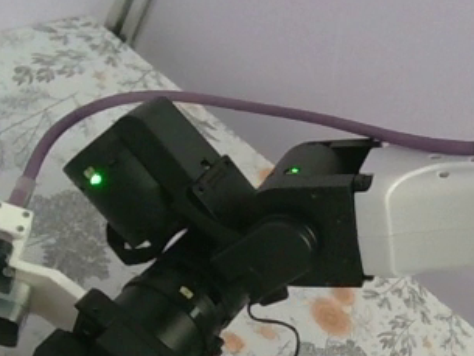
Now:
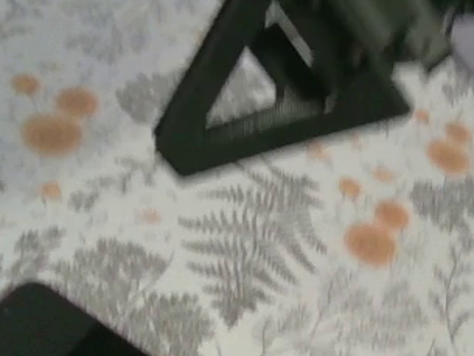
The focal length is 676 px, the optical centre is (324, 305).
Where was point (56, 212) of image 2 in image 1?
out of view
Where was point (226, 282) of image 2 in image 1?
out of view
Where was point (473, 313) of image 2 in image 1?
out of view
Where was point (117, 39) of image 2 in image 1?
out of view
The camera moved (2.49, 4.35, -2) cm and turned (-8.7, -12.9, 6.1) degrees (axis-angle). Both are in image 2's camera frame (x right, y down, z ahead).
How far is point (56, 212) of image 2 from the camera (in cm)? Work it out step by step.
In image 1: out of view, so can't triangulate
Depth ≈ 43.2 cm
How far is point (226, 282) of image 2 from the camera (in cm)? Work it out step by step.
In image 1: out of view, so can't triangulate
Depth ≈ 44.2 cm
